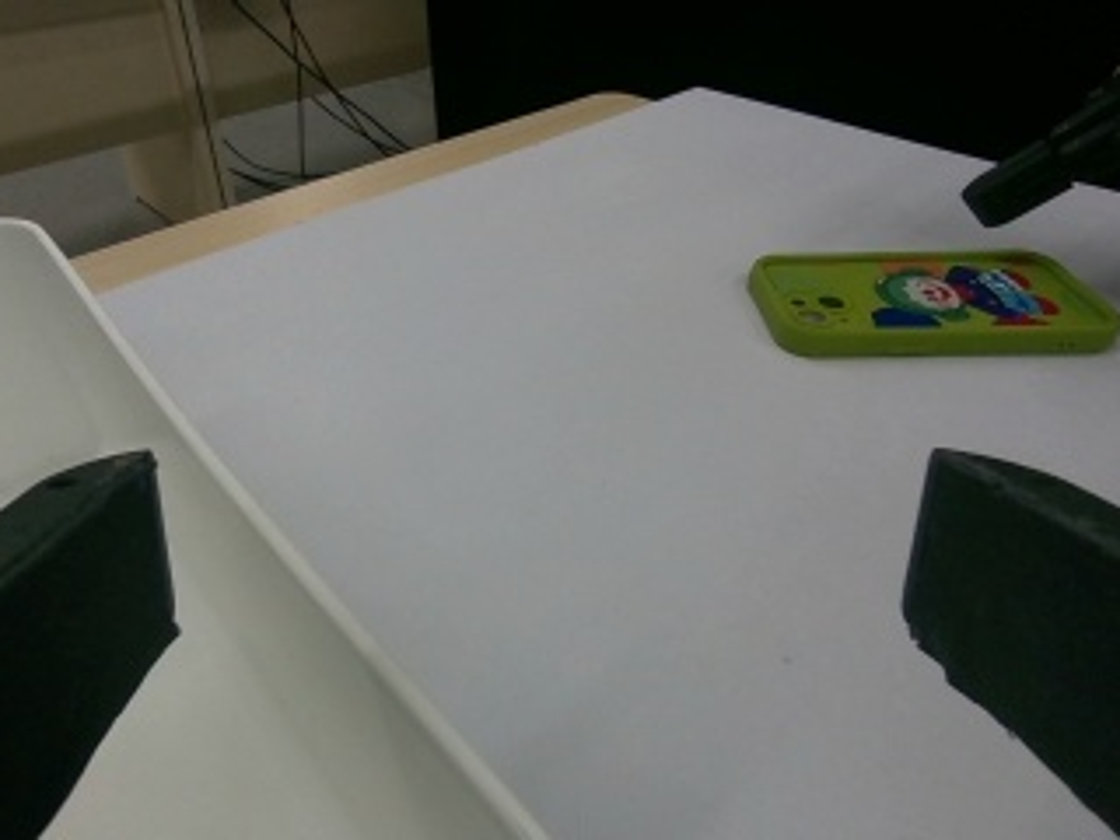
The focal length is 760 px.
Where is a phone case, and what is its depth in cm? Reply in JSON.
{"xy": [911, 302], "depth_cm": 35.2}
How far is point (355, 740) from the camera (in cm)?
15.1
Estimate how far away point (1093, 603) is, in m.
0.07
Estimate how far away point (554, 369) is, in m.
0.33
